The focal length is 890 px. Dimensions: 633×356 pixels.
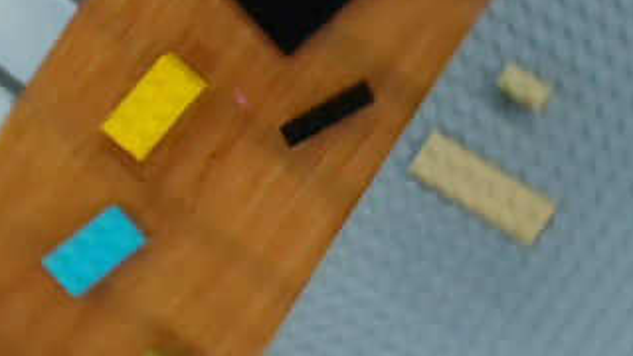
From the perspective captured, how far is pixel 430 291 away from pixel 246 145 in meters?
0.080

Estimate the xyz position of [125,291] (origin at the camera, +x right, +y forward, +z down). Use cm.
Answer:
(-6.6, 32.1, 4.0)

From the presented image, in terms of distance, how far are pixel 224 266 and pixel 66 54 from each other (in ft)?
0.289

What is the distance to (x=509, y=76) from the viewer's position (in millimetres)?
276

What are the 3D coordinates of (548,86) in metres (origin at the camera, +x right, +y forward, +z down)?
(0.075, 0.285, -0.030)

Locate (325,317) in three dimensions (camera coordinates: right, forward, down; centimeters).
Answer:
(0.3, 31.2, 4.8)

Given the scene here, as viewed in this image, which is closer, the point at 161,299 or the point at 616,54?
the point at 616,54

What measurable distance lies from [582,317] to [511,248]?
3.5cm

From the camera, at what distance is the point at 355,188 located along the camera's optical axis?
0.992 feet

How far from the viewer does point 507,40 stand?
283 millimetres

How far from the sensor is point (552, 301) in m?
0.299

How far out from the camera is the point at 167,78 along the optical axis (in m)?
0.291

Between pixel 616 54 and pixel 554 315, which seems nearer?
pixel 616 54

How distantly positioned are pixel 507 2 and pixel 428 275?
9.5cm

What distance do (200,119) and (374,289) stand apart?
0.271ft

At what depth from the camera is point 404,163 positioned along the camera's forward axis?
0.974 ft

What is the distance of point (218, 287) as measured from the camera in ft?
1.037

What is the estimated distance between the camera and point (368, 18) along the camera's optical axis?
0.951 ft

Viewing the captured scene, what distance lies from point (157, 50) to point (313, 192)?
70 millimetres

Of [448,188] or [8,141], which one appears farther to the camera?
[8,141]

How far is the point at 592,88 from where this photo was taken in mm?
284
